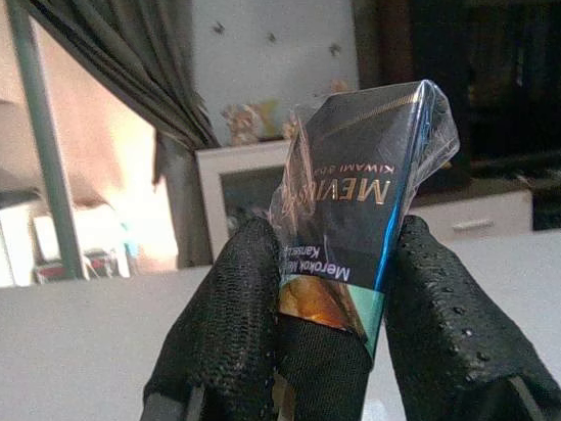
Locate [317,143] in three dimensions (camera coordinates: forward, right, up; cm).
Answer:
(10.4, 0.9, 1.7)

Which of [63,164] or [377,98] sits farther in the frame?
[63,164]

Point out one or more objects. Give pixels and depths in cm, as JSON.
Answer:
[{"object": "dark blue cigarette pack", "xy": [357, 218], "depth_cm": 8.6}]

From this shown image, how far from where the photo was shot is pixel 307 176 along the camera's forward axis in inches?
4.01

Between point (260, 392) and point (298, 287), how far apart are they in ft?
0.097

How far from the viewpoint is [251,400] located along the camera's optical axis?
0.060 metres

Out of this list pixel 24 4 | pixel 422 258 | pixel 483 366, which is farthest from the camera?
pixel 24 4

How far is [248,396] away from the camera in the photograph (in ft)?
0.195

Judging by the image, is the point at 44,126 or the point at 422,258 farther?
the point at 44,126

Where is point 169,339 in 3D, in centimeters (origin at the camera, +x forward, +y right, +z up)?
(6.7, -1.8, -2.1)

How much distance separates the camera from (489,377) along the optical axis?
5.7 cm

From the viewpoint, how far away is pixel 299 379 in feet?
0.259

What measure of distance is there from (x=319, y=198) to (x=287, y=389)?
0.133ft

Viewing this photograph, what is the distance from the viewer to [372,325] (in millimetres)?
80

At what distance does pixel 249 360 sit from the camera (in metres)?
0.061

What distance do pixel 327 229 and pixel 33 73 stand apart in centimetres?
148.0

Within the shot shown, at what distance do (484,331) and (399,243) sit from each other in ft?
0.091

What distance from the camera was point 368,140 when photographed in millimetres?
92
